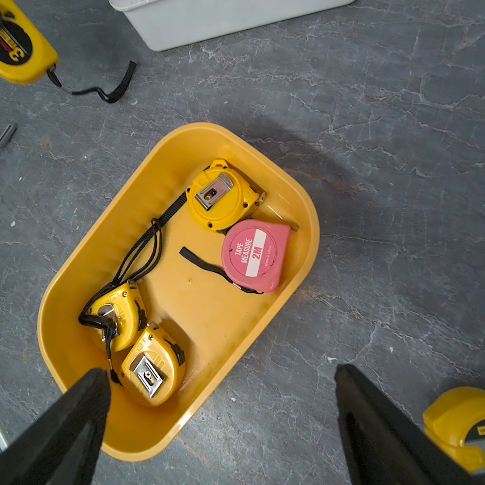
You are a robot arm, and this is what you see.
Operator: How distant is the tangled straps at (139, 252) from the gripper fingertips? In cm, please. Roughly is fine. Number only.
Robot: 22
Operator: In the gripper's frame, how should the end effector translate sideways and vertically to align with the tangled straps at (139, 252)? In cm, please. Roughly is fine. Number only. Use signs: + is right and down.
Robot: (-9, 6)
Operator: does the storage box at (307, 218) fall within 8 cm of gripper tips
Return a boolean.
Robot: false
